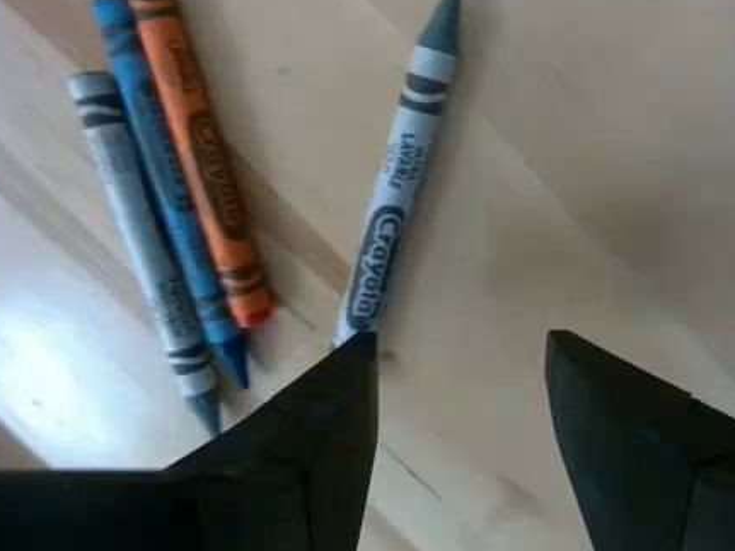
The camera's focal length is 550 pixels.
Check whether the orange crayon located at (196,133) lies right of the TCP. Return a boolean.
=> False
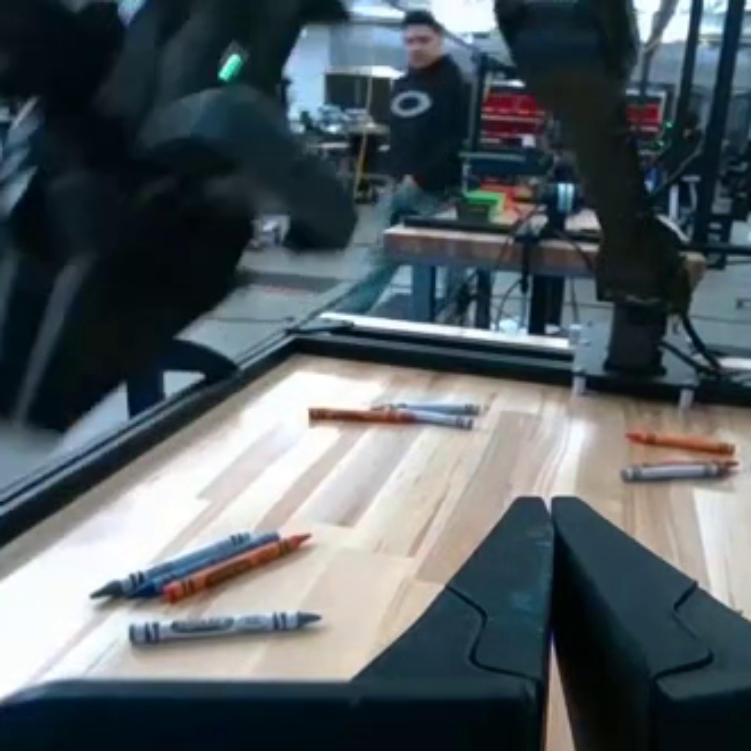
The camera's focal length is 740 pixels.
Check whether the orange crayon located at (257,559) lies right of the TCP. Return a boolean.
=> False
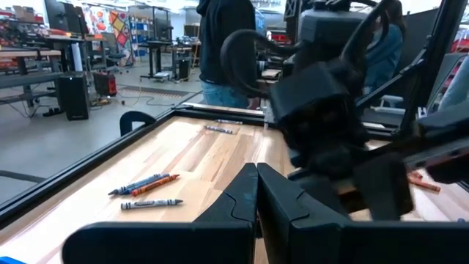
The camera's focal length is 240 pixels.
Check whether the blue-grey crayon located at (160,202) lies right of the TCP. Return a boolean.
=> False
